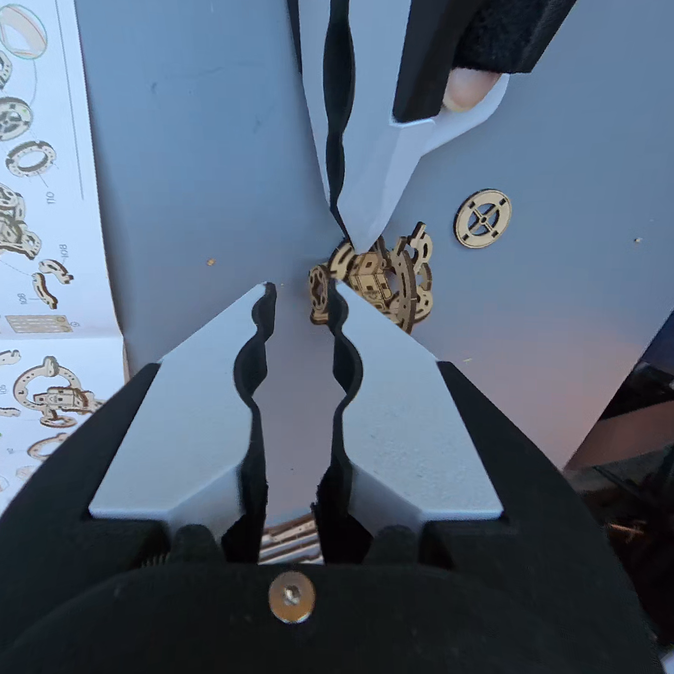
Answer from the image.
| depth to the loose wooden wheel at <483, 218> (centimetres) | 21 |
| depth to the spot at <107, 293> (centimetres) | 17 |
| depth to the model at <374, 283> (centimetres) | 17 |
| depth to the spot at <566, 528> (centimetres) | 7 |
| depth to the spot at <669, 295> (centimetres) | 28 |
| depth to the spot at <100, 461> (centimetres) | 7 |
